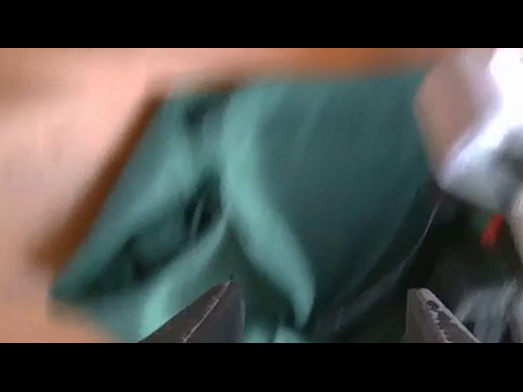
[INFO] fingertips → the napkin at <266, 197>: 0.109 metres
